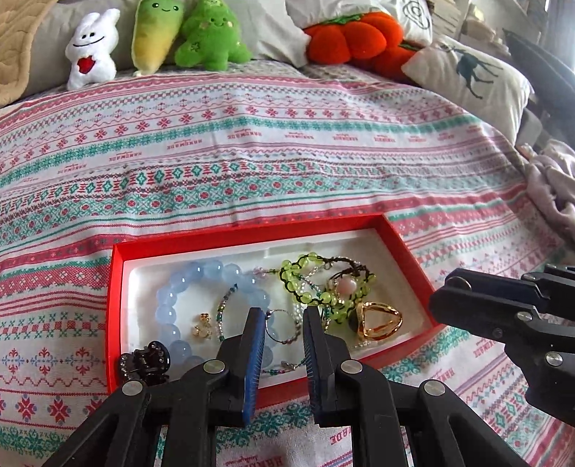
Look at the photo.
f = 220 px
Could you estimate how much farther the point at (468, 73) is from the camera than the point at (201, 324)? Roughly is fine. 399 mm farther.
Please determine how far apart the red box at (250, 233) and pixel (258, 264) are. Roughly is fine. It's about 19 mm.
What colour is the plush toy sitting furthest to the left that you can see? White, with a red heart
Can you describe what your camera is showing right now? My gripper is over an open box of bracelets and other jewellery on a patterned bedspread, with plush toys and pillows in the background.
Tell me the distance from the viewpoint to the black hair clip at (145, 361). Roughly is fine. I'd say 96 mm.
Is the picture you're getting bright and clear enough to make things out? Yes, the scene is evenly lit and mostly in focus.
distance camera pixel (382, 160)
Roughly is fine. Pixel (382, 160) sits about 347 mm away.
